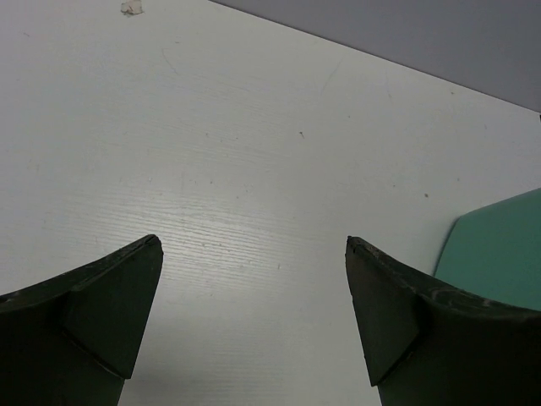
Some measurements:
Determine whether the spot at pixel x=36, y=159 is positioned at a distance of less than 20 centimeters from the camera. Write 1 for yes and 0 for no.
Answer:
0
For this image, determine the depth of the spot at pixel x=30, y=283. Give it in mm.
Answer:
The spot at pixel x=30, y=283 sits about 309 millimeters away.
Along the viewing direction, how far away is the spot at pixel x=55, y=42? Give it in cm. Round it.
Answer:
It's 37 centimeters away.
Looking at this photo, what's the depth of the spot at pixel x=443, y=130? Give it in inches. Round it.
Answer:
Roughly 21 inches.
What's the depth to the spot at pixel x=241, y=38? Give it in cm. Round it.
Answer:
Approximately 45 centimeters.
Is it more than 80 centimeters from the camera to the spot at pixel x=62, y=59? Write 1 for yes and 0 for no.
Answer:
0
